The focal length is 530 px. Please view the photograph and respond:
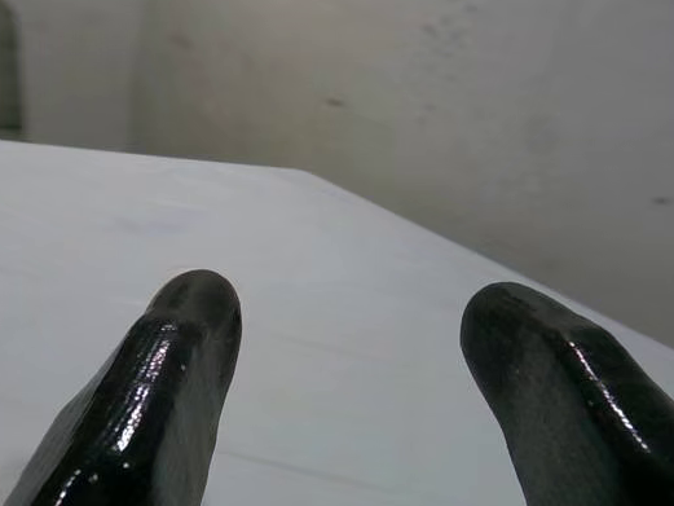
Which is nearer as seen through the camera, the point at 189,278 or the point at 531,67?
the point at 189,278

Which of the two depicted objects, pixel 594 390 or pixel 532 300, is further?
pixel 532 300

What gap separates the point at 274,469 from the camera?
238 millimetres

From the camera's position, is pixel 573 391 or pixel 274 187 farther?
pixel 274 187

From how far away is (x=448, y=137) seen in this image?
0.89 m

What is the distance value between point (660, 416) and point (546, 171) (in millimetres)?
831

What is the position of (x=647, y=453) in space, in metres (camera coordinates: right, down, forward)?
(0.035, 0.022, 0.060)

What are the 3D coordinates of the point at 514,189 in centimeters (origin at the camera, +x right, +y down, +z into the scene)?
(27.8, -10.0, 84.6)

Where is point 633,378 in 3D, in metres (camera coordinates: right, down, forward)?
(0.038, 0.016, 0.068)

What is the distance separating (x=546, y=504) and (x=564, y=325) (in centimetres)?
2.6

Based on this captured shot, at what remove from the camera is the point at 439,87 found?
0.90 m

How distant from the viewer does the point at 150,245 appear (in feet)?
1.46

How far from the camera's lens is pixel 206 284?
94mm

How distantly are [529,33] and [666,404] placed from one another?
88.1 centimetres

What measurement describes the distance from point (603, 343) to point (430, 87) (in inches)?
35.09

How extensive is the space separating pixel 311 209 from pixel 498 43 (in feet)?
1.31

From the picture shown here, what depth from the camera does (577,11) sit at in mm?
820

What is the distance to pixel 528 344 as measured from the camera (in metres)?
0.08

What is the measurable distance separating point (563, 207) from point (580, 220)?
0.105 ft

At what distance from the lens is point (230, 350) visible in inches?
3.74

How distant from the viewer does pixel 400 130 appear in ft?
3.13

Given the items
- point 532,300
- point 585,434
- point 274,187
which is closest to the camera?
point 585,434

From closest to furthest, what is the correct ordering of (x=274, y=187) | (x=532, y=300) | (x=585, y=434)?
(x=585, y=434) < (x=532, y=300) < (x=274, y=187)
